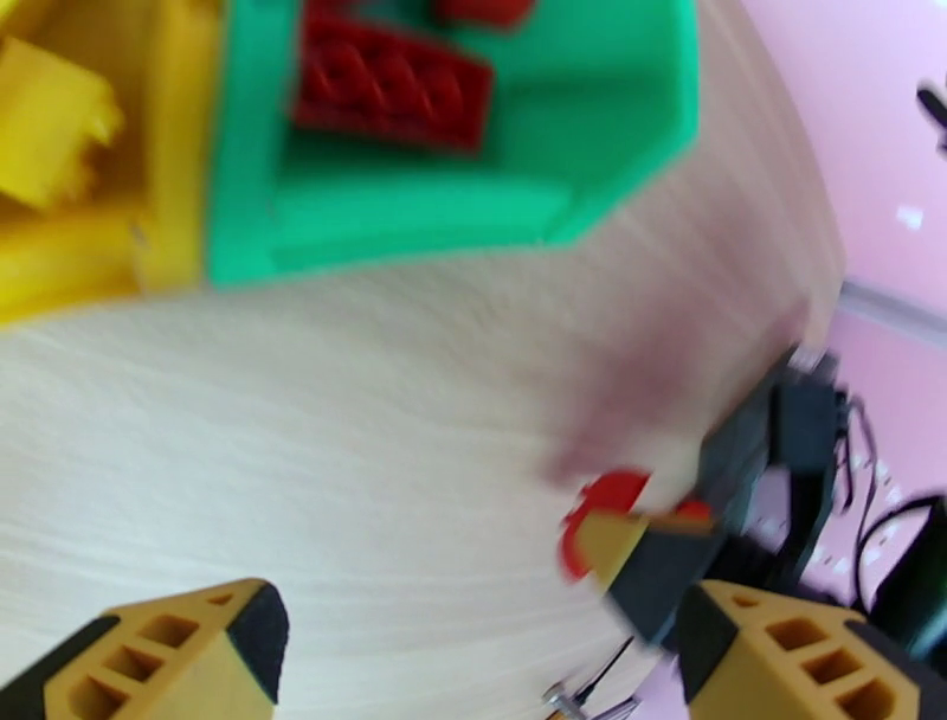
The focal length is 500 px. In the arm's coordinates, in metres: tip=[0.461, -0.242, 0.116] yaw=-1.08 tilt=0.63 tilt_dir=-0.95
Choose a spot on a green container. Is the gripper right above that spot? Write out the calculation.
Green container: pixel (593, 108)
Where the gripper would land: (308, 411)
Gap right in the picture ≈ 0.080 m
Gap up in the picture ≈ 0.100 m
Picture right, in the arm's axes = (cos(yaw), sin(yaw)) = (cos(-1.08), sin(-1.08)) = (0.471, -0.882)
Picture up, in the arm's axes = (-sin(yaw), cos(yaw)) = (0.882, 0.471)
Move = gap right * picture right + gap up * picture up = 0.080 * (0.471, -0.882) + 0.100 * (0.882, 0.471) = (0.126, -0.023) m
New position = tip + move = (0.461, -0.242) + (0.126, -0.023) = (0.587, -0.265) m
Length of the move = sqrt(0.126^2 + (-0.023)^2) = 0.128 m
Lined up (within 0.02 m)? 0.128 >= 0.02, so no
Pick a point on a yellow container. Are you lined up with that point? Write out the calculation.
Yellow container: pixel (129, 240)
Where the gripper would land: (308, 411)
Gap right in the picture ≈ -0.049 m
Gap up in the picture ≈ 0.072 m
Picture right, in the arm's axes = (cos(yaw), sin(yaw)) = (cos(-1.08), sin(-1.08)) = (0.471, -0.882)
Picture up, in the arm's axes = (-sin(yaw), cos(yaw)) = (0.882, 0.471)
Move = gap right * picture right + gap up * picture up = -0.049 * (0.471, -0.882) + 0.072 * (0.882, 0.471) = (0.040, 0.077) m
New position = tip + move = (0.461, -0.242) + (0.040, 0.077) = (0.501, -0.165) m
Length of the move = sqrt(0.040^2 + 0.077^2) = 0.087 m
Lined up (within 0.02 m)? 0.087 >= 0.02, so no
